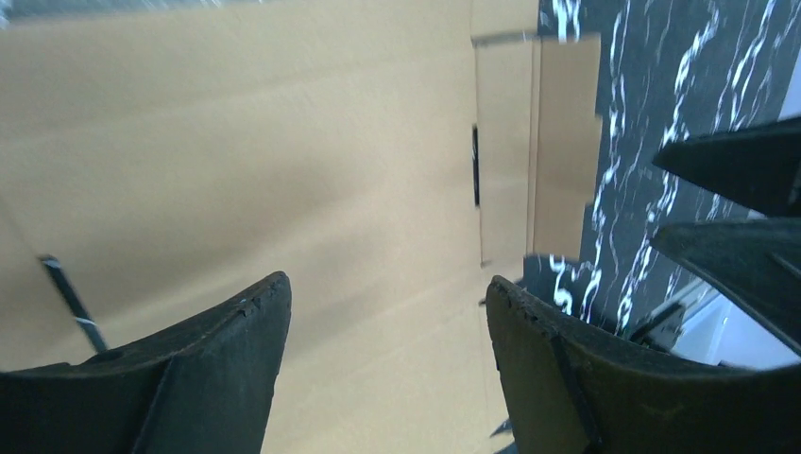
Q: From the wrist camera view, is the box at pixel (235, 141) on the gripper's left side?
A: yes
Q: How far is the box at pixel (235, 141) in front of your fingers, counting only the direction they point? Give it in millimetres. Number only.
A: 47
